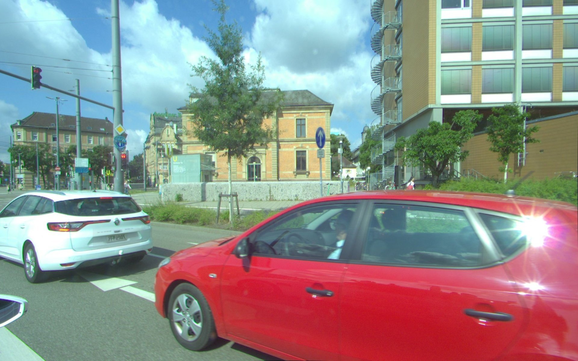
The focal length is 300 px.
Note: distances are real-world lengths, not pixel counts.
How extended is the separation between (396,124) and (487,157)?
1229 cm

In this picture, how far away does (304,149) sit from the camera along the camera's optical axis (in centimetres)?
3907

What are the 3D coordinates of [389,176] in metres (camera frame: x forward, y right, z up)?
(34.03, 11.57, 1.10)

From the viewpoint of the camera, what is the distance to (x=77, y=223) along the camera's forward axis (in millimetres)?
4535

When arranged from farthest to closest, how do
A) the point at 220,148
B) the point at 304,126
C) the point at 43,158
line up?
1. the point at 43,158
2. the point at 304,126
3. the point at 220,148

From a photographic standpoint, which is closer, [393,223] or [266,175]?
[393,223]

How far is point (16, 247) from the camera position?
528 cm

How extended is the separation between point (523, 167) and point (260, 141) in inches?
826

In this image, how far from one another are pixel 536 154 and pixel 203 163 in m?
28.2

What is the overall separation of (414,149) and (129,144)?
71.1ft

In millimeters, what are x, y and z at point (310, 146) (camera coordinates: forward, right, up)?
(39009, 2736, 4998)

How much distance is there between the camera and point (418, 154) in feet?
83.0

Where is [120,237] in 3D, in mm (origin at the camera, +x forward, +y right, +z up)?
(5057, -2883, -846)

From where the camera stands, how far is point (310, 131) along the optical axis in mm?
39006

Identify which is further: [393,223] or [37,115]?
[37,115]

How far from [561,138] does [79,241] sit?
79.9 ft

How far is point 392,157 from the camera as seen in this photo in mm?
36096

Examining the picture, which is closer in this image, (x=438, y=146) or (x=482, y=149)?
(x=438, y=146)

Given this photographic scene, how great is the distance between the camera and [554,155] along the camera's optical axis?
18.6 m

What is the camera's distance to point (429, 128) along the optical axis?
2474 centimetres

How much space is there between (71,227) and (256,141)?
18.9 ft

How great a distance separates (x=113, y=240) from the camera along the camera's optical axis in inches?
194

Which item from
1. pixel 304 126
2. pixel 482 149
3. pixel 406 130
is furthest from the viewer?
pixel 304 126
